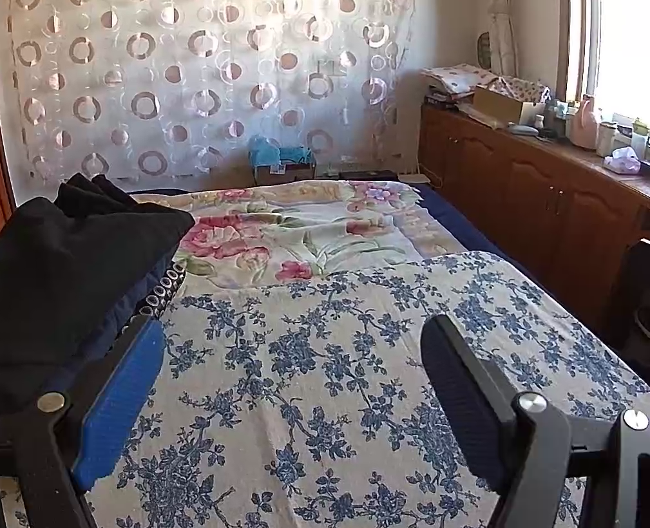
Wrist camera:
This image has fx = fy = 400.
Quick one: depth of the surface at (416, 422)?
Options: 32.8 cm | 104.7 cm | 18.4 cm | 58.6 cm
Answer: 32.8 cm
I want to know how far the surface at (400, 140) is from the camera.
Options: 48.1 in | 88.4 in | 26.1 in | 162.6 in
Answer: 88.4 in
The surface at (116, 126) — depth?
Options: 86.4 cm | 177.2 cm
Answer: 177.2 cm
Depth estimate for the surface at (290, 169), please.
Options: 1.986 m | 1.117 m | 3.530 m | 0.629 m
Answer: 1.986 m
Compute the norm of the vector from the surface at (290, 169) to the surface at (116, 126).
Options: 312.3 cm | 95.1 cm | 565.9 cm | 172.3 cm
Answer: 95.1 cm
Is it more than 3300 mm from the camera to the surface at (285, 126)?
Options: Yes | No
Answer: No
